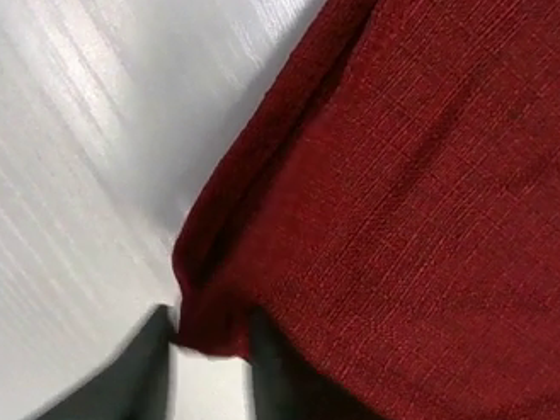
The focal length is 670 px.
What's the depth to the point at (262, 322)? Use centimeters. about 14.1cm
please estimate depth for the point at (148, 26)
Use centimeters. about 14.1cm
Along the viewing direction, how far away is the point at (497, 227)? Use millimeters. about 163mm
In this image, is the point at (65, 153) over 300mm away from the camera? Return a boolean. false
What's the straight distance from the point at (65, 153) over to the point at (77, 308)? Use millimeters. about 45mm
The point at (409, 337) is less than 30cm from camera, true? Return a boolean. true
